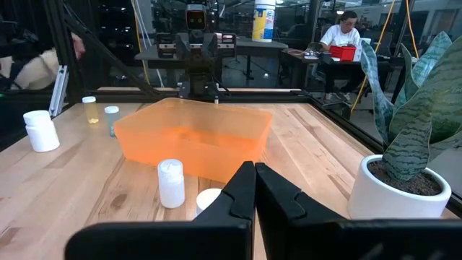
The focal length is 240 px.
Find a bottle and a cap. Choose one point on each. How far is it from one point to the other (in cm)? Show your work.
Bottle: at (40, 129), depth ~ 41.5 cm
Cap: at (111, 109), depth ~ 48.4 cm
Gap across the image ~ 10.1 cm
Depth gap = 48.4 - 41.5 = 6.9 cm
Distance = sqrt(gap across the image**2 + depth gap**2) = sqrt(10.1**2 + 6.9**2) = 12.2 cm
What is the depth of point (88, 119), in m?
0.553
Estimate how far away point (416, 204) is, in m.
0.248
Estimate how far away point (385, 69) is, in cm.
300.6
